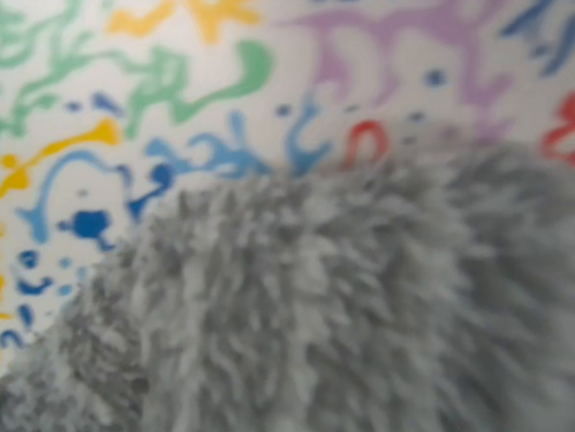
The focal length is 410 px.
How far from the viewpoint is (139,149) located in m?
0.07

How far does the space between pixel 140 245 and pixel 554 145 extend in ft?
0.25

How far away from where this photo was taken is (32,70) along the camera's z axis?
6.8 centimetres

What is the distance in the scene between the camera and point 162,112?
0.07m

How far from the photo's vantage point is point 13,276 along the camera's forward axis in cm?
8.2

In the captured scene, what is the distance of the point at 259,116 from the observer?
0.07 m

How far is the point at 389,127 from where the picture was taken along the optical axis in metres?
0.07

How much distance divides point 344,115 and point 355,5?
0.01 metres

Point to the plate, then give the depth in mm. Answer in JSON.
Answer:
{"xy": [52, 58], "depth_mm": 67}

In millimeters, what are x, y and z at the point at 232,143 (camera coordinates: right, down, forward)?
(-10, -12, 71)

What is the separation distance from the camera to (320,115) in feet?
0.23

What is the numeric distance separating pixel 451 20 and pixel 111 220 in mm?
66

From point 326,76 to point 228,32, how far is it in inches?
0.66

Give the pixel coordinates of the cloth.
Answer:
(308, 379)

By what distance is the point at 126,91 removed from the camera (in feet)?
0.23

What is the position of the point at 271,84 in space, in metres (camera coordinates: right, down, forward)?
(-0.003, -0.020, 0.068)
